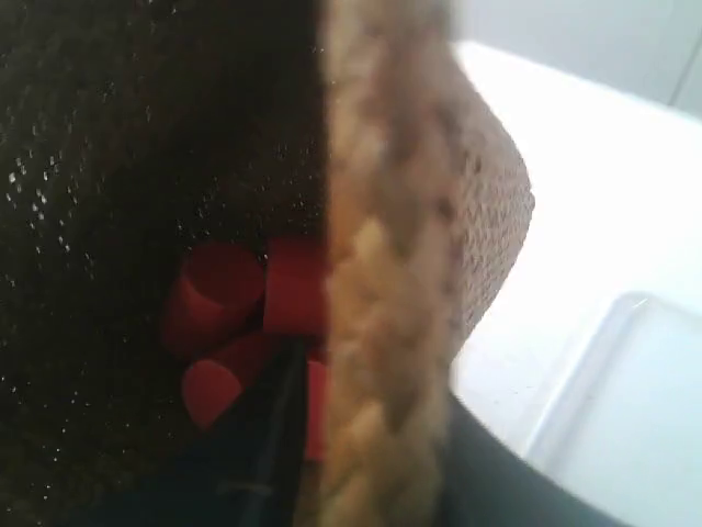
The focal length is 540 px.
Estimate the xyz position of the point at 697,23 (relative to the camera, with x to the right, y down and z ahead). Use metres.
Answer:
(0.355, -0.221, 0.556)

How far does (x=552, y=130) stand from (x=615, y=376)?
0.258m

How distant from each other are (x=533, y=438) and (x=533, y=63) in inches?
16.30

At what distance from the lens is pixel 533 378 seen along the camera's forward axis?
1.345 feet

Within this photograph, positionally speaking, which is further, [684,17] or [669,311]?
[684,17]

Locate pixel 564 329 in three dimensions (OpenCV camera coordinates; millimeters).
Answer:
(169, 71, 428)

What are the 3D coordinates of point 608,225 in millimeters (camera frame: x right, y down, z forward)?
(226, -12, 477)

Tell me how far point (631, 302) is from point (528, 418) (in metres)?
0.130

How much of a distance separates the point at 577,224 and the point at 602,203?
0.034 metres

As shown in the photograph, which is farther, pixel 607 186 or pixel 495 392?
pixel 607 186

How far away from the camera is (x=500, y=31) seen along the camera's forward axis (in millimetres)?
650

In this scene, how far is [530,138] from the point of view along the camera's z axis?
54.7 centimetres

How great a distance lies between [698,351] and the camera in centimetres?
40.4

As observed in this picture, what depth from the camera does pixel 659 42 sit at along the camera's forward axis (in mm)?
577

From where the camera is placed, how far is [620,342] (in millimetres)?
417

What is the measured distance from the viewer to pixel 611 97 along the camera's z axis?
22.30 inches

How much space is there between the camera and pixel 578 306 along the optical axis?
0.438 m

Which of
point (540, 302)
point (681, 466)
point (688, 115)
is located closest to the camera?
point (681, 466)

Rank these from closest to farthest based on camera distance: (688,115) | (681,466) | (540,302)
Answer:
(681,466)
(540,302)
(688,115)

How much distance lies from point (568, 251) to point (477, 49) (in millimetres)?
290

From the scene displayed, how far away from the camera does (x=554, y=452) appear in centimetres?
37.7

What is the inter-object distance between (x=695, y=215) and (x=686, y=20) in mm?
231

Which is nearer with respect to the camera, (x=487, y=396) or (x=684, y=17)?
(x=487, y=396)
